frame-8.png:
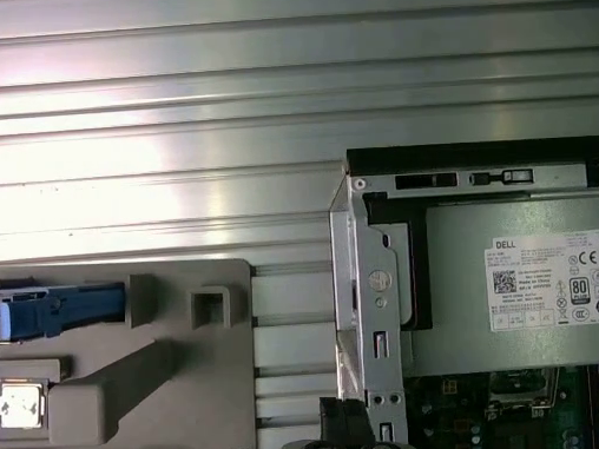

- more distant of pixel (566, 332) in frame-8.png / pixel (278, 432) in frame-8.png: Pixel (278, 432) in frame-8.png
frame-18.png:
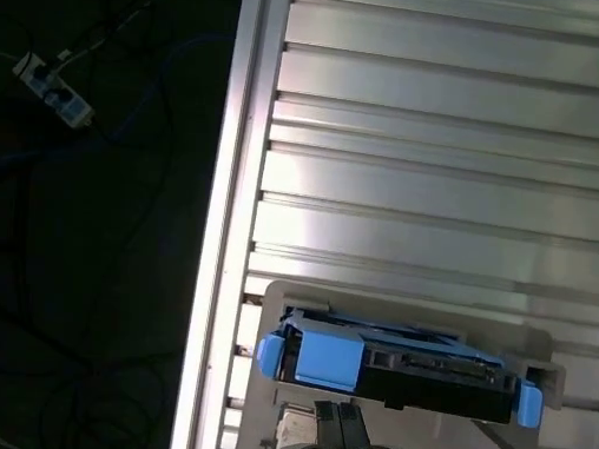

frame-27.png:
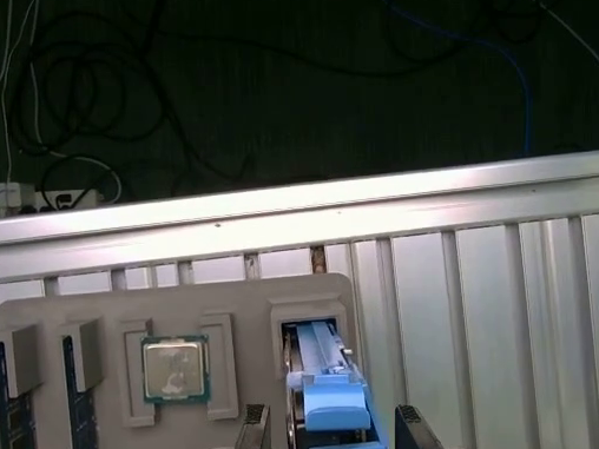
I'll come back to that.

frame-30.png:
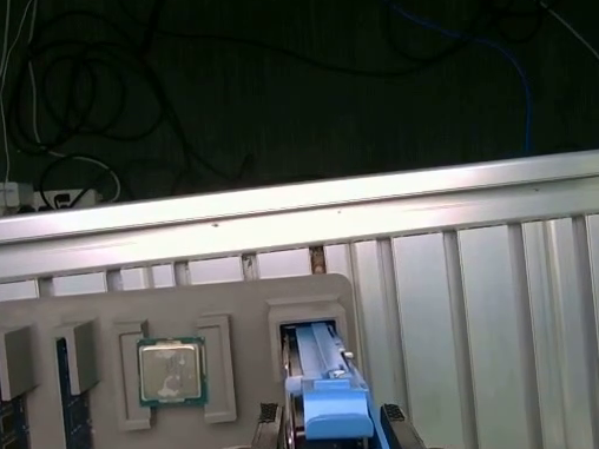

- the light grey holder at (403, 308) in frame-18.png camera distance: 0.347 meters
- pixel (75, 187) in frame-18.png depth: 1.216 meters
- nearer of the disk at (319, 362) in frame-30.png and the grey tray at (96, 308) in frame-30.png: The disk
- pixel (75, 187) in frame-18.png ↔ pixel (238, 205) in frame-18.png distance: 1.006 meters
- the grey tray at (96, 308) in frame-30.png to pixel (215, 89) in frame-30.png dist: 0.930 meters
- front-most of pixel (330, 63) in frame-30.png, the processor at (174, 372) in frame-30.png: The processor at (174, 372) in frame-30.png
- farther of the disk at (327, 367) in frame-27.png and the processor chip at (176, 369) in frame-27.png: The processor chip
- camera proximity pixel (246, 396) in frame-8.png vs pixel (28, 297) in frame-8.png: Pixel (28, 297) in frame-8.png
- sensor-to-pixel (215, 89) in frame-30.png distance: 1.116 meters
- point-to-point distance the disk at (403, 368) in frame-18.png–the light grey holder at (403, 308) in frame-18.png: 0.155 meters
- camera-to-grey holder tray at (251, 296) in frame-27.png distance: 0.271 meters
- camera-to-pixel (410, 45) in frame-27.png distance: 1.125 meters
